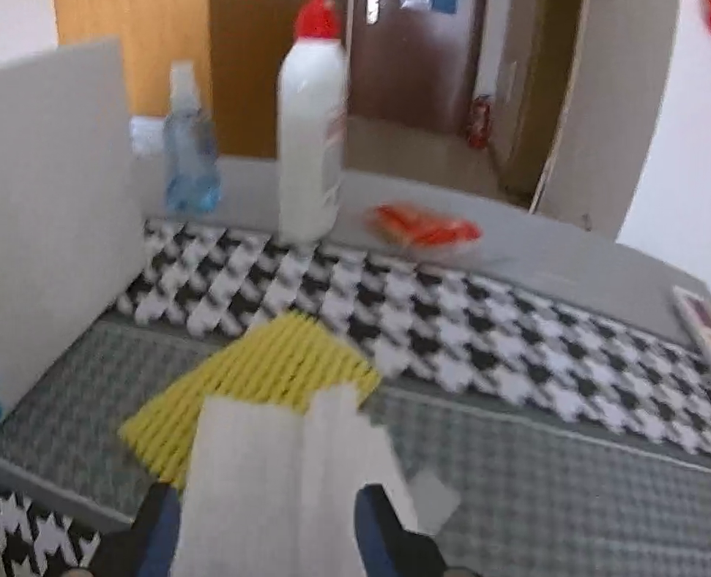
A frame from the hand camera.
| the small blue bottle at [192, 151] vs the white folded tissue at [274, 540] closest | The white folded tissue |
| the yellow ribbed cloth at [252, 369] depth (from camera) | 19.9 cm |
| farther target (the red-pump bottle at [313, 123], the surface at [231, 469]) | The red-pump bottle at [313, 123] |
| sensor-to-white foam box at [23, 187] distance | 16.0 cm |
